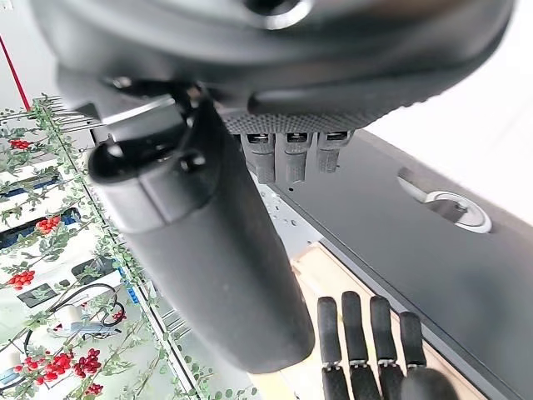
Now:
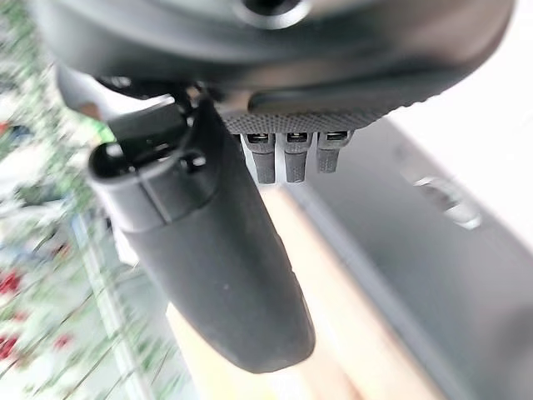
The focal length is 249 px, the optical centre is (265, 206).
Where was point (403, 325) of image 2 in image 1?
[439, 338]
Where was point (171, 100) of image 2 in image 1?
on the gripper
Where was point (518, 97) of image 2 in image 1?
[491, 109]
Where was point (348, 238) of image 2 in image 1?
[374, 271]
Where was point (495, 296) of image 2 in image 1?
[523, 289]
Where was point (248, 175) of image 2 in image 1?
on the gripper
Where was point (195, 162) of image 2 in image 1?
on the gripper
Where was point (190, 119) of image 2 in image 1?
on the gripper
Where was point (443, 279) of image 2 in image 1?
[468, 286]
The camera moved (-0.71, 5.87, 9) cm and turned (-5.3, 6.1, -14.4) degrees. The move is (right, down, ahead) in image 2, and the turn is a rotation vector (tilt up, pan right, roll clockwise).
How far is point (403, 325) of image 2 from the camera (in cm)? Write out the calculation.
Match in image 1: (439, 338)
Lens distortion: small
Without the rotation = (439, 338) rotated by (5.3, -6.1, 14.4) degrees = (365, 335)
Shift in x = 365 - 403 = -38 px
Pixels from centre = 365 - 265 = 100 px
Depth = (focal length · move right - pixels from centre · move ahead) / shift = (249 · (-0.71) - 100 · 9) / (-38) = (-176.79 - 900) / (-38) = -1076.79 / (-38) = 28.3 cm
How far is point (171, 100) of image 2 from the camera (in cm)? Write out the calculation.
Match in image 1: it moves with the camera, so can't triangulate
Depth ≈ 4.8 cm
